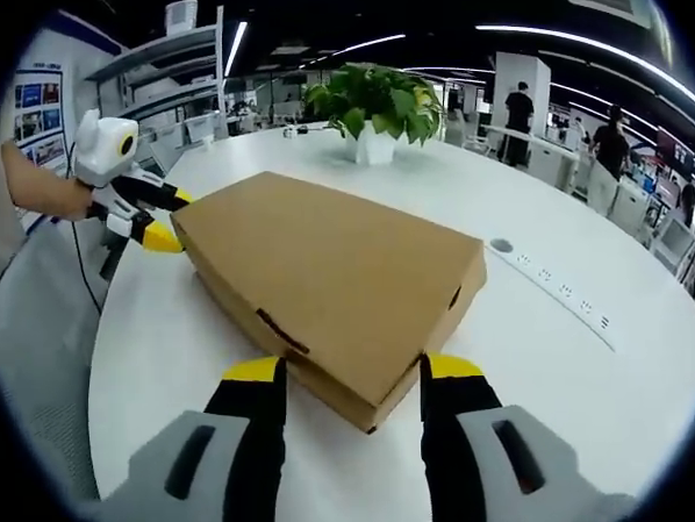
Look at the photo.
point-to-point distance the box at (327, 290)–the plant at (374, 102): 538 mm
camera-nearest of point (277, 108) and the plant at (374, 102): the plant at (374, 102)
point (169, 171) behind the box at (327, 290) (depth): 701 mm
camera depth of point (369, 154): 623 mm
camera proximity point (350, 435) vs point (288, 83): point (350, 435)
range to point (416, 426): 149 mm
camera-to-point (406, 234) distance: 175 mm
Distance (point (169, 171), point (350, 435)): 1186 mm
